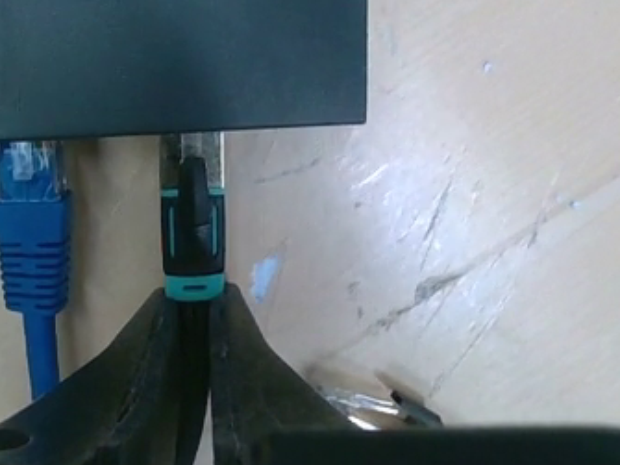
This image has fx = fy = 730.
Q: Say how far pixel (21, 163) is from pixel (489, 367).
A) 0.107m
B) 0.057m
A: A
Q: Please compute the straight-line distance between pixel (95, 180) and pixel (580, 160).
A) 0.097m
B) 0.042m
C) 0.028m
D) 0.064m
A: A
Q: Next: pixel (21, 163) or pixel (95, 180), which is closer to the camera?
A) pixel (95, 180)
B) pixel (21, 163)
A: B
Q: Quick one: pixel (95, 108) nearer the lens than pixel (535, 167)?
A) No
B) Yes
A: B
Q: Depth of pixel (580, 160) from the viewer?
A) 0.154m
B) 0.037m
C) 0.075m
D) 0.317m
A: A
